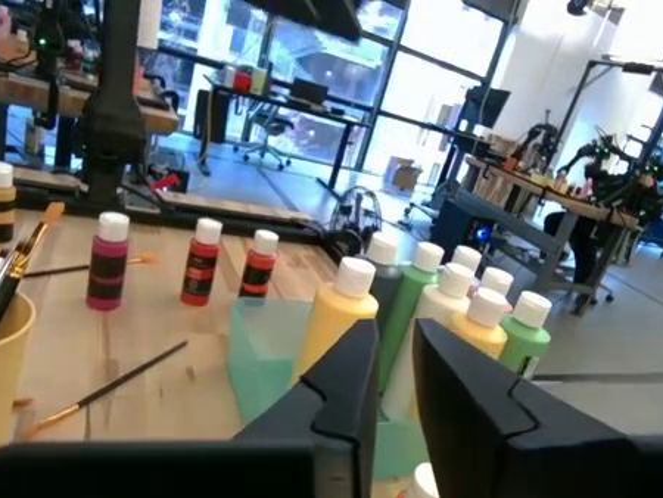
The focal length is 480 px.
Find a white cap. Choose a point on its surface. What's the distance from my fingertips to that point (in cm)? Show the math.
Where the fingertips would meet: at (406, 341), depth: about 10.9 cm
White cap: at (357, 271), depth: about 35.4 cm
Ahead = object depth - fingertip depth = 35.4 - 10.9 = 24.5 cm
Right of the fingertips: about -1.2 cm
Down from the fingertips: about -1.0 cm
Straight-line distance = sqrt(ahead^2 + right^2 + down^2) = sqrt(24.5^2 + (-1.2)^2 + (-1.0)^2) = 24.5 cm
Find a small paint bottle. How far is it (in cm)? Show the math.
Location: (112, 240)
Opposite edges: (102, 310), (115, 212)
Size in the image = sqrt((115 - 102)^2 + (310 - 212)^2) = 99 px
Physical size: about 10.4 cm
Distance = focal length * physical size / size in the image = 480 * 10.4 / 99 = 50.4 cm
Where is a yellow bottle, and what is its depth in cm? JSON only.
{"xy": [344, 302], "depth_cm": 35.5}
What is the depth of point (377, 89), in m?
4.932
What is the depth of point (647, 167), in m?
3.320
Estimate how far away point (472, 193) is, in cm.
365.9
